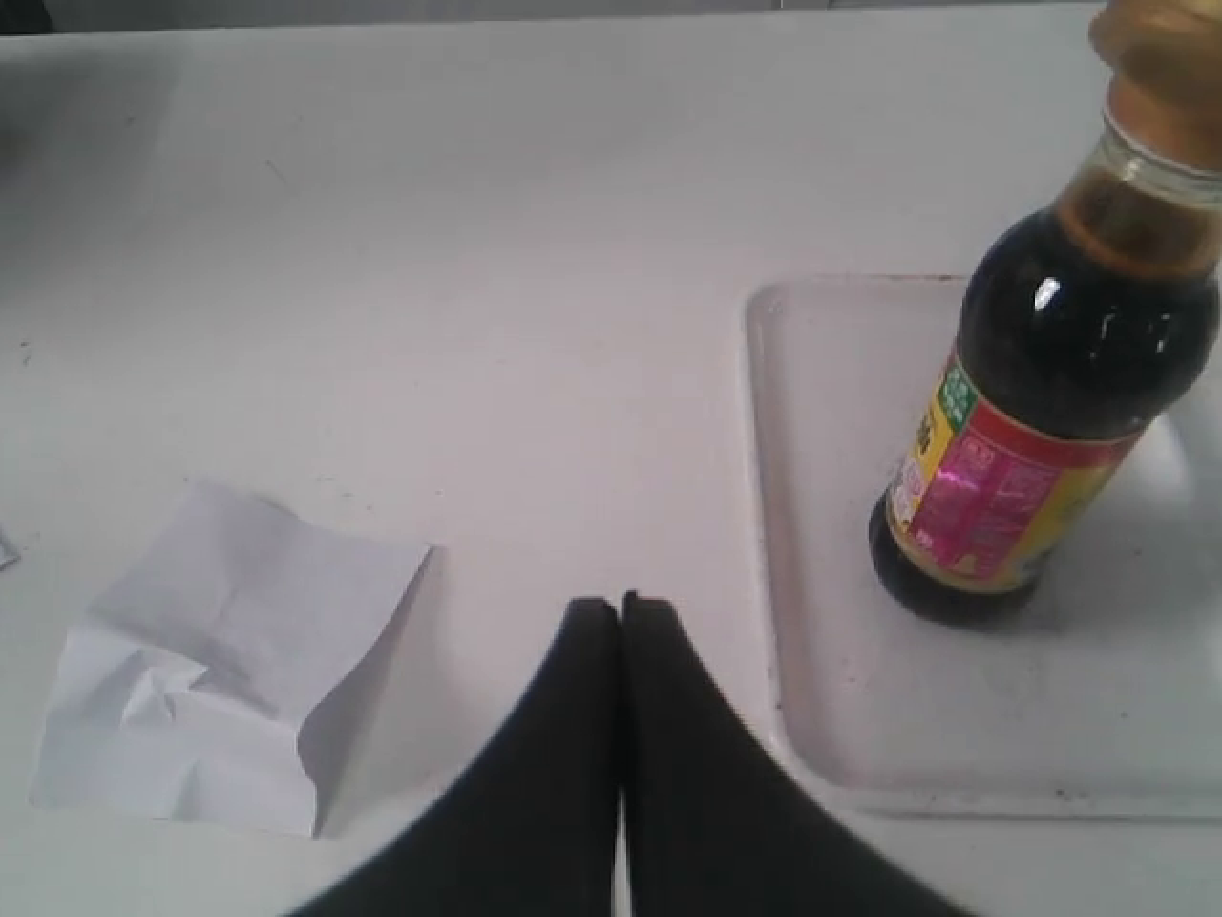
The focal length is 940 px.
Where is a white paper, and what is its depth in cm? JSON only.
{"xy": [197, 667], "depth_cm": 34.0}
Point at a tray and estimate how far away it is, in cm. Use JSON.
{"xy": [1079, 707], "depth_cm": 35.7}
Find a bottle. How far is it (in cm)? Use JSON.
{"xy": [1089, 319], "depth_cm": 24.8}
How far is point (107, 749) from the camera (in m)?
0.340
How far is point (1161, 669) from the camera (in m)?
0.366
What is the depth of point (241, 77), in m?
0.600
